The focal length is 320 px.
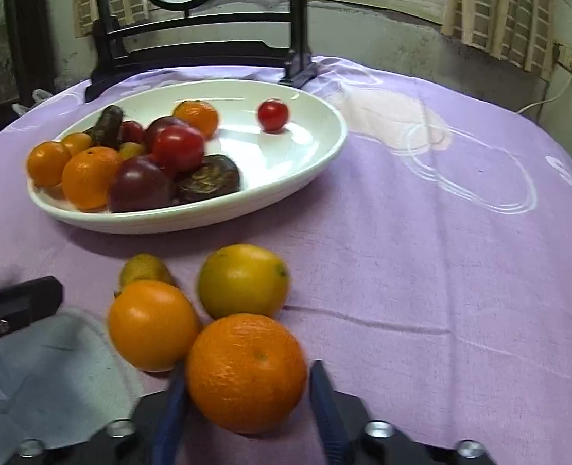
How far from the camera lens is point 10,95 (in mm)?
1042

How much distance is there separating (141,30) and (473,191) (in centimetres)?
51.3

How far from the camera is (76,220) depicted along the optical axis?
143mm

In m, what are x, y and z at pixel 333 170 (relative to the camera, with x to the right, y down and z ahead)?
(0.037, -0.048, 0.242)

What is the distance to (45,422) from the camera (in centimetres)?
9.3

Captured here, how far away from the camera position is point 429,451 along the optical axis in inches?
2.61

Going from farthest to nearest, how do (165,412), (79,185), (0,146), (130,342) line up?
(0,146), (79,185), (130,342), (165,412)

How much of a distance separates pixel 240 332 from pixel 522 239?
0.718 feet

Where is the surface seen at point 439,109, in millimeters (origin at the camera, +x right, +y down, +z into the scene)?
(198, -164, 354)

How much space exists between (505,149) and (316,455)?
37.0cm

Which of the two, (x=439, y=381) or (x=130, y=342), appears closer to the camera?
(x=130, y=342)

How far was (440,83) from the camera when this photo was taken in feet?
2.802

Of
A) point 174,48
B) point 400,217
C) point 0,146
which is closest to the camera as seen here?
point 400,217

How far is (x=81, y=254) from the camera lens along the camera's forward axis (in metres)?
0.168

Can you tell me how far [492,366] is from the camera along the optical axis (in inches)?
4.94

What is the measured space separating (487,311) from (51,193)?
0.294 m

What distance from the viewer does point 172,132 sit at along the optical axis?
6.62 inches

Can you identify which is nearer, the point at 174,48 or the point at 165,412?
the point at 165,412

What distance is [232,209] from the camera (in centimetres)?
15.8

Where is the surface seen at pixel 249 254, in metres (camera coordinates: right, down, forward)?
(-0.015, 0.009, 0.130)

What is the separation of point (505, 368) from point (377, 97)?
332 mm

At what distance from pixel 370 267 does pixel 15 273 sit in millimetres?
228
